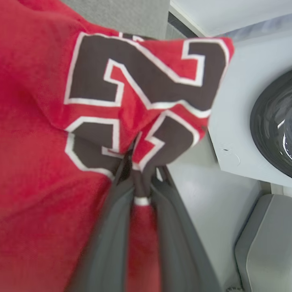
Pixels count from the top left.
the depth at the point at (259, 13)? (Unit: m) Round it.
0.57 m from the camera.
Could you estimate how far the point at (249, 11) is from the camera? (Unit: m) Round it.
I'd estimate 0.58 m.
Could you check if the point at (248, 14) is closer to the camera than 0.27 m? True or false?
false
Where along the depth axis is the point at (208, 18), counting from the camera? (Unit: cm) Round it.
About 64 cm.
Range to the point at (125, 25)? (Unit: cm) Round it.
That's 18 cm.
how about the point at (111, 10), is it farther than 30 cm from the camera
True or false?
false
